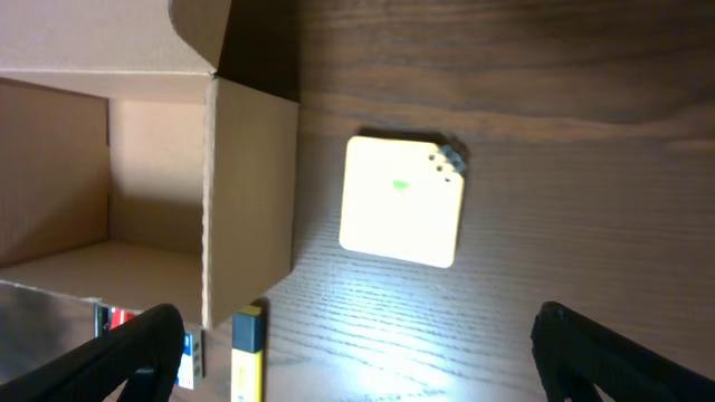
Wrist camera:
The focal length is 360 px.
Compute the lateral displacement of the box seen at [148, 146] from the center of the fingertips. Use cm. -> left by 18.1 cm
